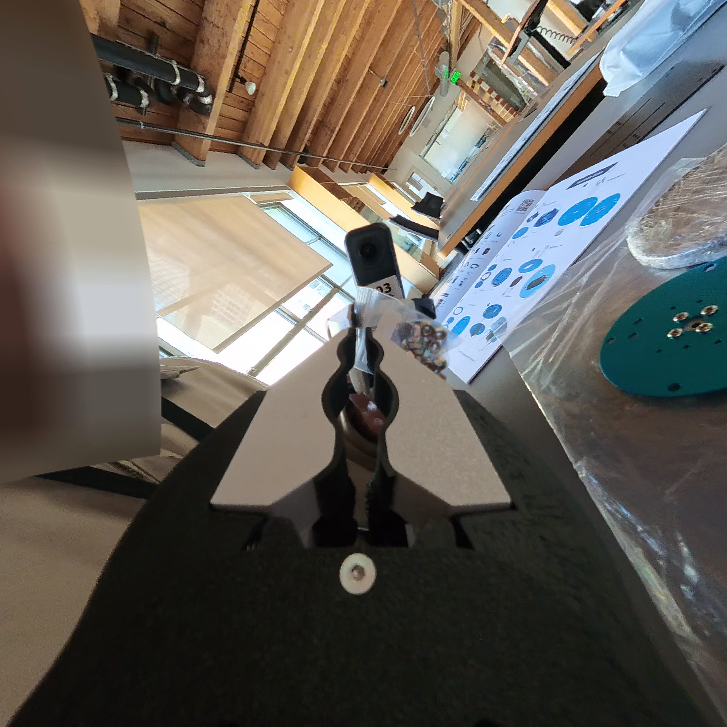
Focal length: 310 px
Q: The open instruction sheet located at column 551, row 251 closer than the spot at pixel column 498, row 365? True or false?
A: false
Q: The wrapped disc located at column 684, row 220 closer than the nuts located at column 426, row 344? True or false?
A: false
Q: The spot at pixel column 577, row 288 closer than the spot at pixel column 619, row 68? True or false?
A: true
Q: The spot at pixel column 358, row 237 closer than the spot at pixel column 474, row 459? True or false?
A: false
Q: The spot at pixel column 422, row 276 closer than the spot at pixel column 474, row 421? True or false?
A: false
